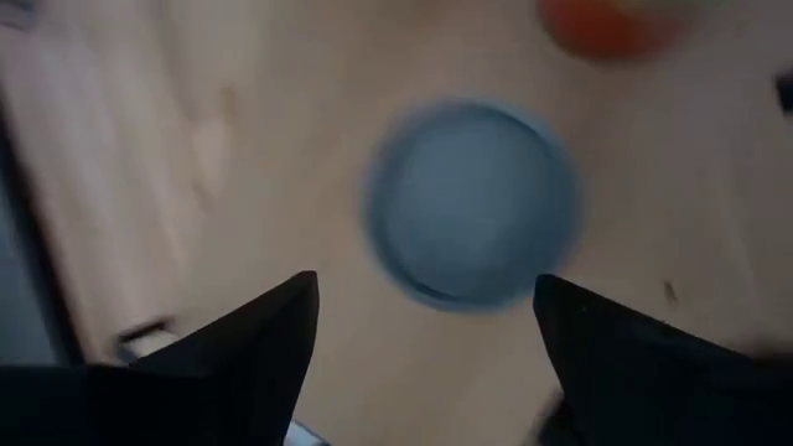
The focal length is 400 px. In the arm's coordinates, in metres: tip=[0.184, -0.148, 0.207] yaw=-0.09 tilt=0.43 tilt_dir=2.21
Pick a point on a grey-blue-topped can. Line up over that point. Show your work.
Grey-blue-topped can: pixel (471, 203)
Where the gripper would land: (471, 262)
Offset right in the picture ≈ 0.001 m
Offset up in the picture ≈ 0.027 m
Picture right, in the arm's axes = (cos(yaw), sin(yaw)) = (cos(-0.09), sin(-0.09)) = (0.996, -0.090)
Picture up, in the arm's axes = (-sin(yaw), cos(yaw)) = (0.090, 0.996)
Move = offset right · picture right + offset up · picture up = 0.001 · (0.996, -0.090) + 0.027 · (0.090, 0.996) = (0.003, 0.027) m
Target = tip + move = (0.184, -0.148) + (0.003, 0.027) = (0.187, -0.121) m
Length of the move = √(0.003² + 0.027²) = 0.027 m
Lined up before moving (within 0.02 m)? 0.027 ≥ 0.02, so no
